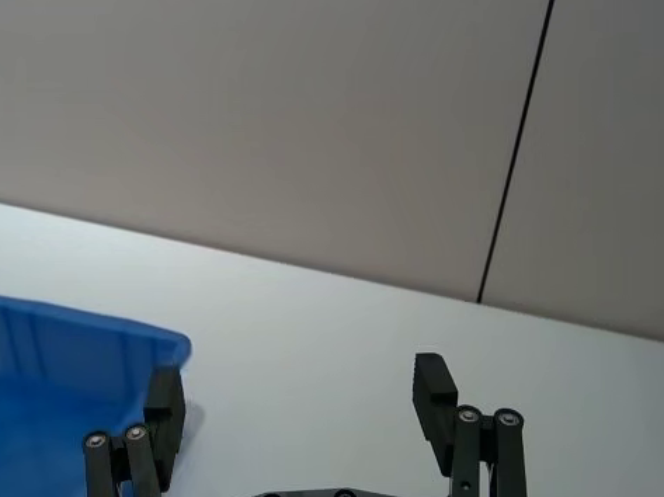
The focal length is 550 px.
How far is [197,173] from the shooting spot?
1.997ft

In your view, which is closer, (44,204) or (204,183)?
(204,183)

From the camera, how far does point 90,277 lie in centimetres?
56.2

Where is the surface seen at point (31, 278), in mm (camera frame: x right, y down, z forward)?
(-313, 32, 550)

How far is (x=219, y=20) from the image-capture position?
0.52 meters

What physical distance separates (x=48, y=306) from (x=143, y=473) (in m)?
0.31

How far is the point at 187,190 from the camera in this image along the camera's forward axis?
62.2 centimetres

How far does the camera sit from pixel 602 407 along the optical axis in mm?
466

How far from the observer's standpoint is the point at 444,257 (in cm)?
58.1

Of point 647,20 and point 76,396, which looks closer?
point 76,396

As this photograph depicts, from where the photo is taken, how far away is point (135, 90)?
0.58 m

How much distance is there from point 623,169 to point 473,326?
0.19 meters

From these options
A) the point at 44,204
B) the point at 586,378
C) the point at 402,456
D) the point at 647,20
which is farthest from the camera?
the point at 44,204

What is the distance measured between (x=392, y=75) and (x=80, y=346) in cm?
35.2

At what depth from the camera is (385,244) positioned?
0.59 meters

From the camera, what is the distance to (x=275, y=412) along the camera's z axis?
42.3cm

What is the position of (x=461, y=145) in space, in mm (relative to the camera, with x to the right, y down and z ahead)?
(119, -96, 523)

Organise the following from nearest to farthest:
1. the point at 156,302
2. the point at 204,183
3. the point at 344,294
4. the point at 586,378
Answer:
1. the point at 586,378
2. the point at 156,302
3. the point at 344,294
4. the point at 204,183

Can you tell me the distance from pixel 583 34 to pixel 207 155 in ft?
1.22

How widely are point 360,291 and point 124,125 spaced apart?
0.32 metres

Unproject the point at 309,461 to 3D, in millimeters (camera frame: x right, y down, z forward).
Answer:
(-16, 147, 386)

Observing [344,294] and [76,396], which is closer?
[76,396]

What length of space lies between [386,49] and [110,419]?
0.39 meters
